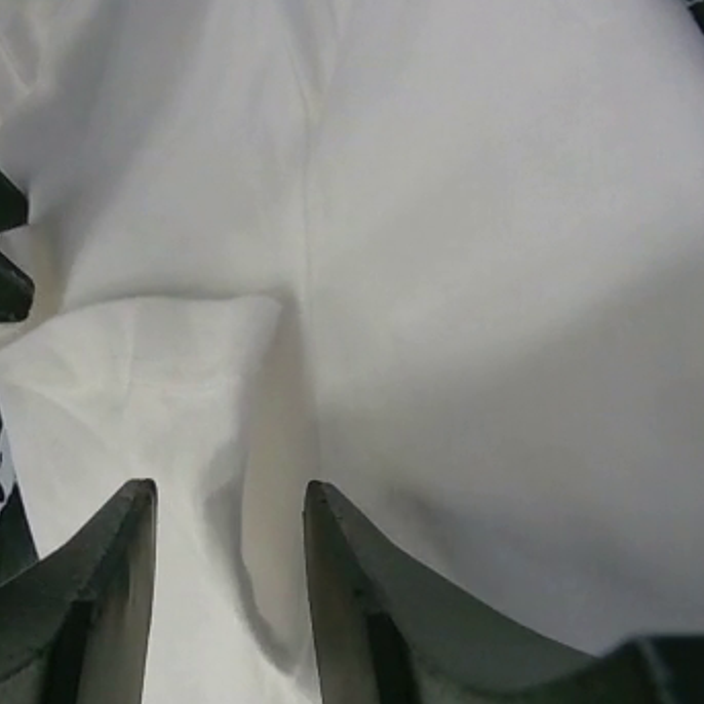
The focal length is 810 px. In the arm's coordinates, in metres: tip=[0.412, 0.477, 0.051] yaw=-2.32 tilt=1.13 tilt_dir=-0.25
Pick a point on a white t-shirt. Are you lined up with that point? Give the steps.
White t-shirt: at (497, 298)
Spot straight below the gripper: (345, 483)
Error right in the image ≈ 0.039 m
Error up in the image ≈ 0.035 m
Image right, in the arm's axes = (cos(yaw), sin(yaw)) = (cos(-2.32), sin(-2.32)) = (-0.681, -0.732)
Image up, in the arm's axes = (-sin(yaw), cos(yaw)) = (0.732, -0.681)
Move = error right × image right + error up × image up = 0.039 × (-0.681, -0.732) + 0.035 × (0.732, -0.681) = (-0.001, -0.052) m
Target = tip + move = (0.412, 0.477) + (-0.001, -0.052) = (0.411, 0.425) m
Distance to move = √((-0.001)² + (-0.052)²) = 0.052 m
Lined up (within 0.02 m)? 0.052 ≥ 0.02, so no
